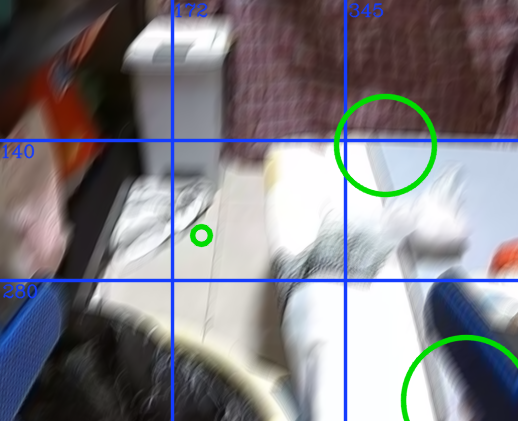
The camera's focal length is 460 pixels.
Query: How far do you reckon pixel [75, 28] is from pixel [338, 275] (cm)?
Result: About 49.9 centimetres.
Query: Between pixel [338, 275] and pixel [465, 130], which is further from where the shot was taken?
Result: Pixel [465, 130] is the more distant one.
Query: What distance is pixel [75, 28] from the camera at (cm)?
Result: It's 58.5 centimetres away.
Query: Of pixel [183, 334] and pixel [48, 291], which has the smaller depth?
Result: Pixel [48, 291] is closest.
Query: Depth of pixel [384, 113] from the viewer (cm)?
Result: The camera is 106.6 centimetres from pixel [384, 113].
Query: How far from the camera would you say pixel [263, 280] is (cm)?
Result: About 82.9 centimetres.
